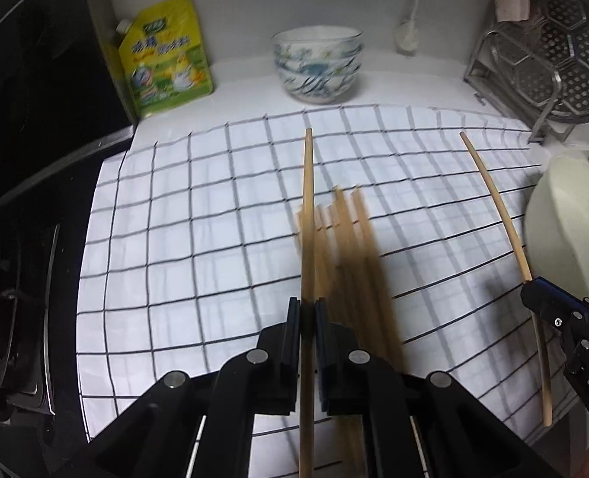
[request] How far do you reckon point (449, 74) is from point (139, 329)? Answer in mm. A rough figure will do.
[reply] 686 mm.
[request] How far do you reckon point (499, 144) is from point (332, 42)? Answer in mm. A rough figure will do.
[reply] 310 mm.
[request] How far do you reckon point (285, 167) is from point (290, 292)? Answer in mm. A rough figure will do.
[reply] 134 mm.
